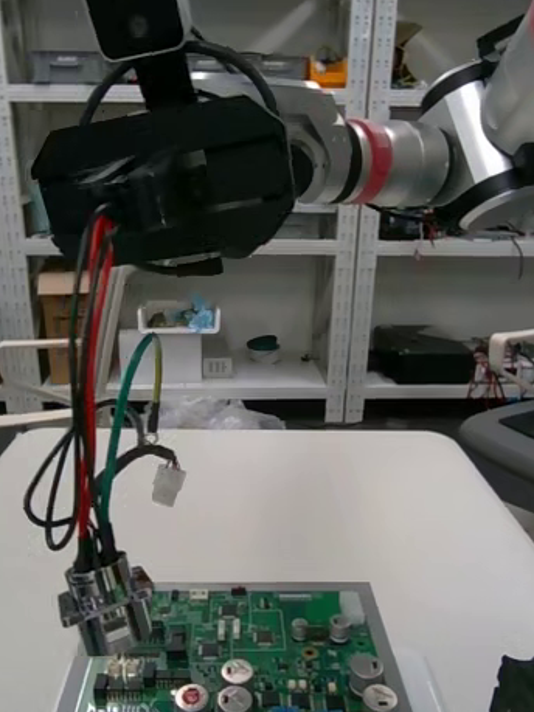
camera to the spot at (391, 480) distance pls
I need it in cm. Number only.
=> 88.6
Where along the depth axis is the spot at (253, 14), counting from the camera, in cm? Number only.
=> 270.5
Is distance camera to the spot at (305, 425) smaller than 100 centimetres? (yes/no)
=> no
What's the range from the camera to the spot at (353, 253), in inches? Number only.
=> 104.1
